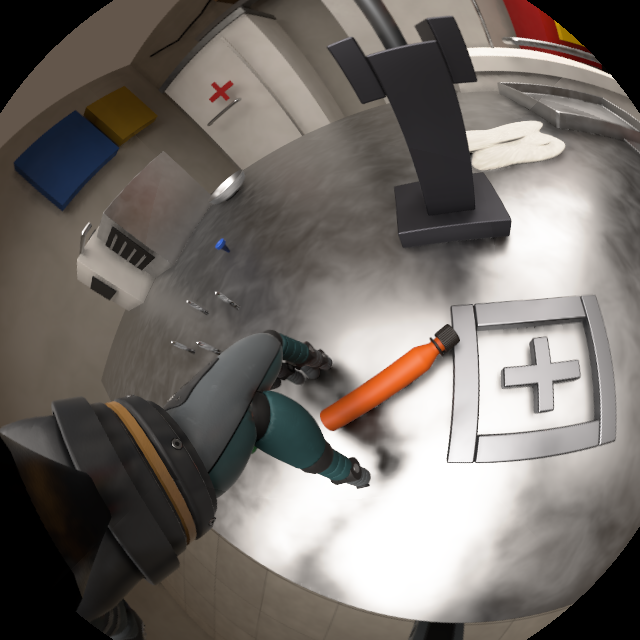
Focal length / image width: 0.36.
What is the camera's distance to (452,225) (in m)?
0.194

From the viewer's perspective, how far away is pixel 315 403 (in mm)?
216

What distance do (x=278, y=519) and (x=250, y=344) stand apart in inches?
7.89

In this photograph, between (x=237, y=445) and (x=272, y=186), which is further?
(x=272, y=186)

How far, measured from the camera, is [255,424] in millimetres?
85

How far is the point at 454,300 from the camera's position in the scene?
18.9 cm

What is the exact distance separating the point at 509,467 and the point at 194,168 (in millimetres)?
3019

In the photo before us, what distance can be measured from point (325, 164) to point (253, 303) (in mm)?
384

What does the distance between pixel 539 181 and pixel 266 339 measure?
15.61 inches

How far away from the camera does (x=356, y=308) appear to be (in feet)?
0.792

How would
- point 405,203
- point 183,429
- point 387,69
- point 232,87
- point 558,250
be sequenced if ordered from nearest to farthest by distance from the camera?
point 183,429, point 387,69, point 558,250, point 405,203, point 232,87

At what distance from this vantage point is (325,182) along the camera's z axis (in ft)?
1.348

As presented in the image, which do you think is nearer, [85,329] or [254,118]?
[85,329]

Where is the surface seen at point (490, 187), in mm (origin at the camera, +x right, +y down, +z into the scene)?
(200, -156, 185)

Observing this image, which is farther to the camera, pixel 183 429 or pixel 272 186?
pixel 272 186

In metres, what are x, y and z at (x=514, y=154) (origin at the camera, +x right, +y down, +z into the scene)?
(0.304, -0.259, 0.197)

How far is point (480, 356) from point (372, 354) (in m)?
0.099

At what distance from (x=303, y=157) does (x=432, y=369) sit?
672mm

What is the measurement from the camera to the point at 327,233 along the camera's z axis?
0.325m

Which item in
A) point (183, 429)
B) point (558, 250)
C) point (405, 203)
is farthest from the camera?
point (405, 203)

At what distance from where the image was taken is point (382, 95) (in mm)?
112

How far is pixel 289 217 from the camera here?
1.342 ft

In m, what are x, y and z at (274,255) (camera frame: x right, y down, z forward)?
(-0.076, -0.108, 0.370)
